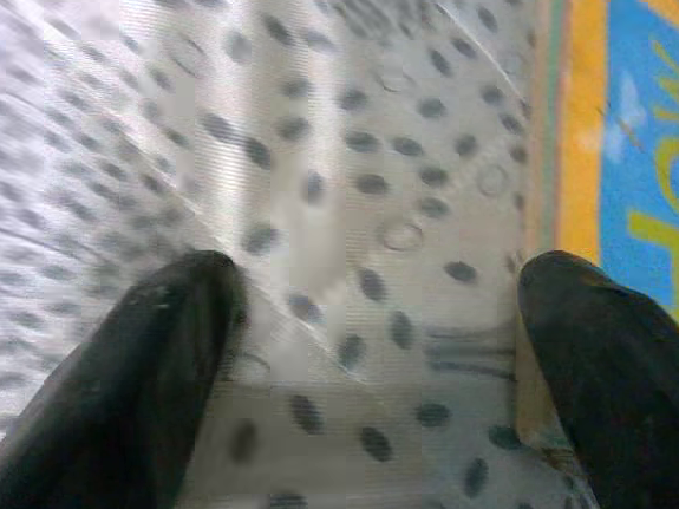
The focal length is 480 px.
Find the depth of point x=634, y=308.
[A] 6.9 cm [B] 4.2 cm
A
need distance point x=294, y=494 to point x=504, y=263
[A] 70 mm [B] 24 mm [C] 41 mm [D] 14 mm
A
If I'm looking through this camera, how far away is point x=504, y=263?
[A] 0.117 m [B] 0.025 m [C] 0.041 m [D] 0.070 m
A
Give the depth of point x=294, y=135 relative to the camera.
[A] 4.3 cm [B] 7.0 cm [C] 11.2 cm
C
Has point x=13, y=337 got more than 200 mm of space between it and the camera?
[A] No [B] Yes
A
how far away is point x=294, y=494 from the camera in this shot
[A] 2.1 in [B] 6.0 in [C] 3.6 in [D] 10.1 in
C
